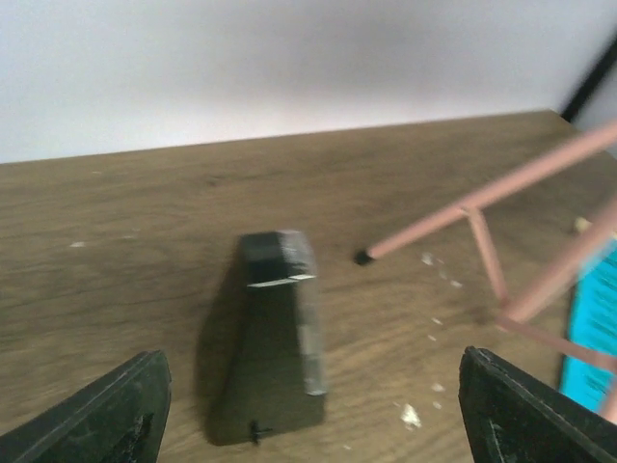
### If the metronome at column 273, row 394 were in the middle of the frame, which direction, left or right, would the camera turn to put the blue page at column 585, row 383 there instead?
right

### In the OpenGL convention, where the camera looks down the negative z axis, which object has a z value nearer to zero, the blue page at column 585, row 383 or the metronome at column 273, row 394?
the metronome

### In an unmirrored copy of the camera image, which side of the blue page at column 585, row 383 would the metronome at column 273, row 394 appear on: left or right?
left

